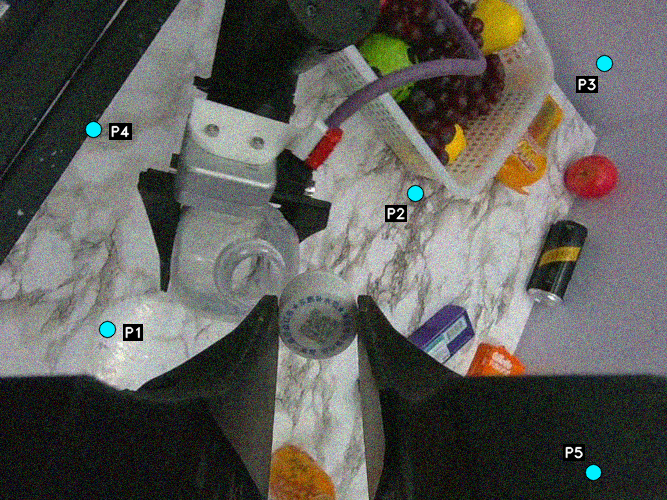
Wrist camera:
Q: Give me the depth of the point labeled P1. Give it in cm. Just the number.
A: 40.5
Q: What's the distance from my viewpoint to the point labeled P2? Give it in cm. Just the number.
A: 58.6
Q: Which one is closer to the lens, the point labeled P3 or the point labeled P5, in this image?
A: point labeled P5
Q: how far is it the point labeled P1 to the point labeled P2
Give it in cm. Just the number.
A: 41.8
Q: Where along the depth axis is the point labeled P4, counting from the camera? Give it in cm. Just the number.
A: 38.8
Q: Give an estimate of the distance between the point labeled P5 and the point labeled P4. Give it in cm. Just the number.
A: 45.8
